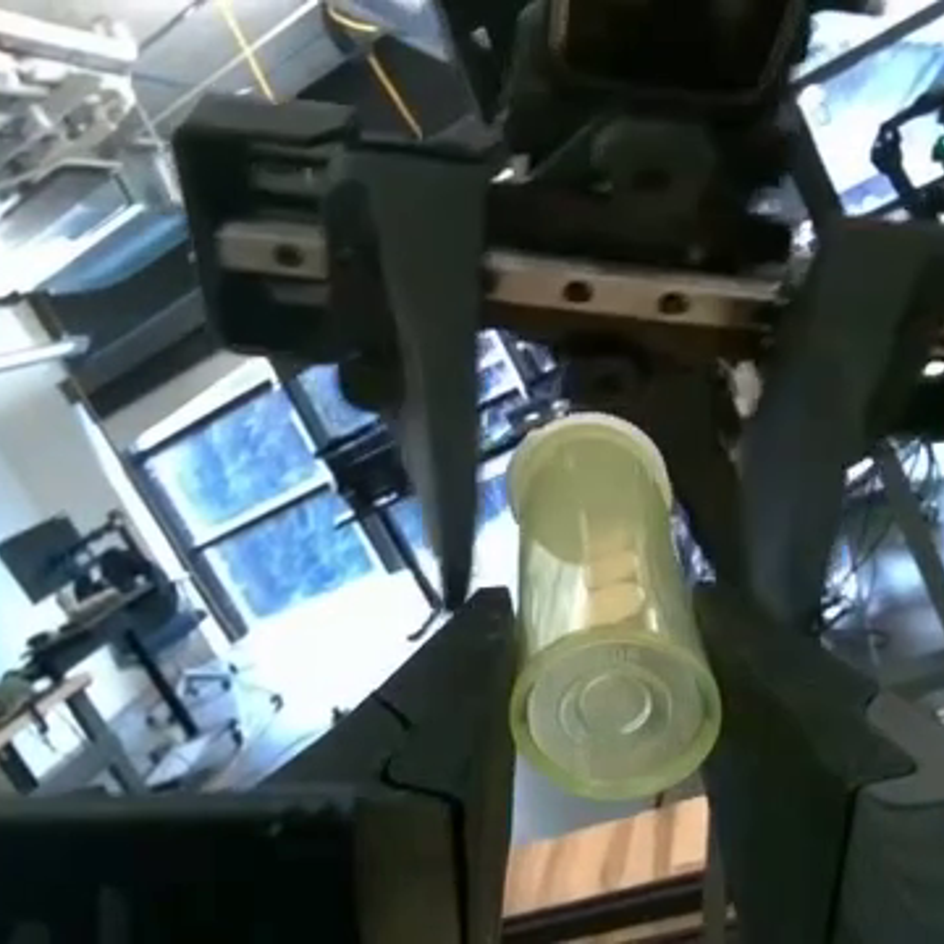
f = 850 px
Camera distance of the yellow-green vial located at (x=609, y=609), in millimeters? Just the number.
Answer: 93
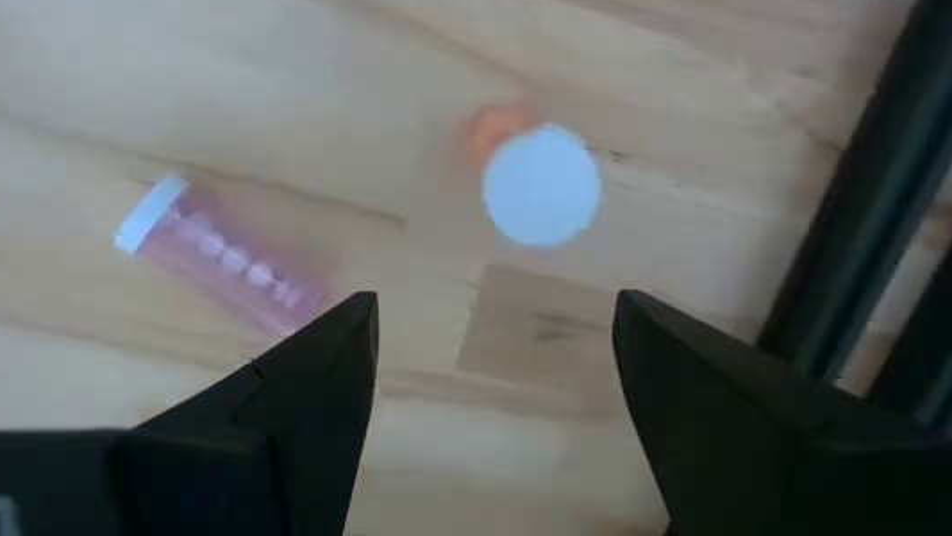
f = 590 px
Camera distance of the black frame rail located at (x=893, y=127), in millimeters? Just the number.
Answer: 179
